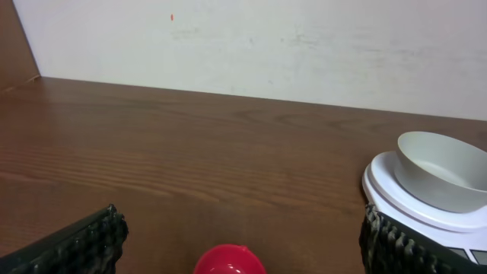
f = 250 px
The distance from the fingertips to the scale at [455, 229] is 30.0 cm.
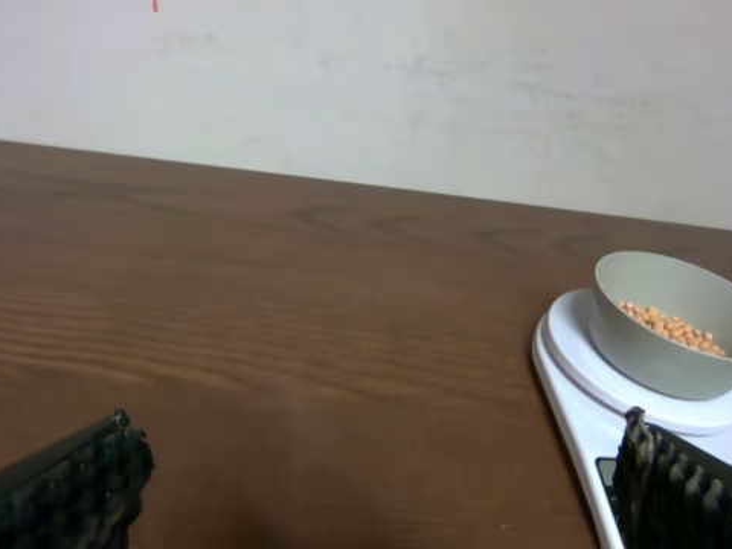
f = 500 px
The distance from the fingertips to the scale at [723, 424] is 29.8 cm.
